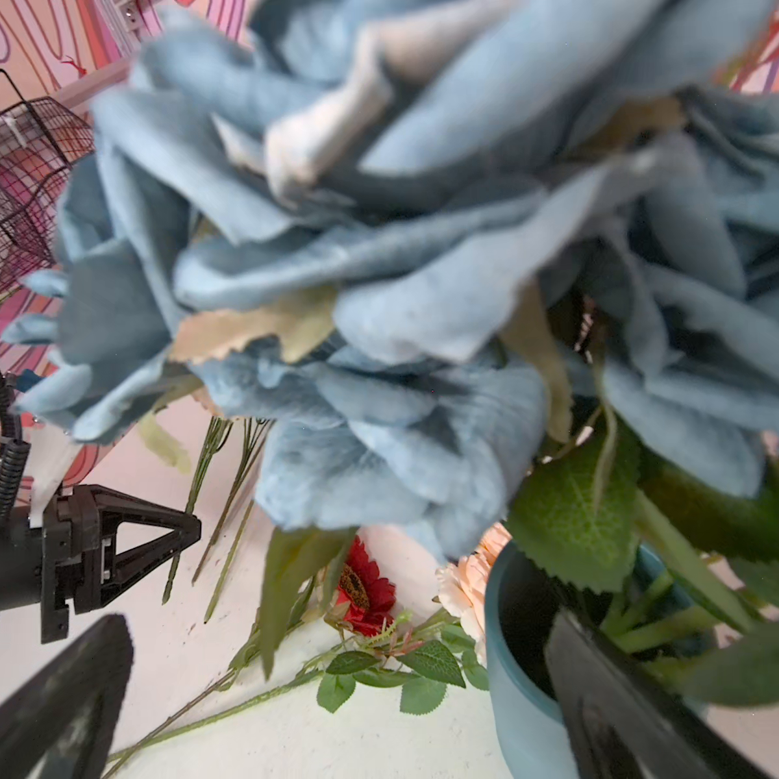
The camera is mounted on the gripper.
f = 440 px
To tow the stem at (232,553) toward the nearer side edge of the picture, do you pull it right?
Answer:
No
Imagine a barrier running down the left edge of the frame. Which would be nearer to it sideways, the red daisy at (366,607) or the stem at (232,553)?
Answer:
The stem
